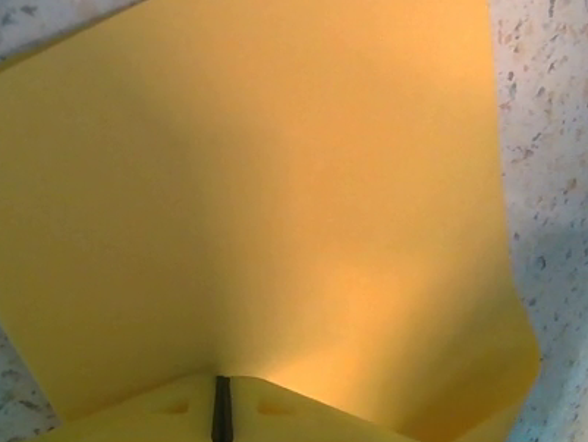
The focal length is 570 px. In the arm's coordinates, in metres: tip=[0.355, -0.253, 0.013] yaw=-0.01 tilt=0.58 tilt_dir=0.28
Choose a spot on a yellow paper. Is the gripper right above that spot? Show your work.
Yellow paper: at (242, 178)
Going straight down, the gripper lands at: (215, 394)
Gap right in the picture ≈ 0.005 m
Gap up in the picture ≈ 0.037 m
Picture right, in the arm's axes = (cos(yaw), sin(yaw)) = (cos(-0.01), sin(-0.01)) = (1.000, -0.010)
Picture up, in the arm's axes = (-sin(yaw), cos(yaw)) = (0.010, 1.000)
Move = gap right × picture right + gap up × picture up = 0.005 × (1.000, -0.010) + 0.037 × (0.010, 1.000) = (0.005, 0.037) m
Target = tip + move = (0.355, -0.253) + (0.005, 0.037) = (0.360, -0.216) m
Length of the move = √(0.005² + 0.037²) = 0.037 m
Lined up (within 0.02 m)? 0.037 ≥ 0.02, so no
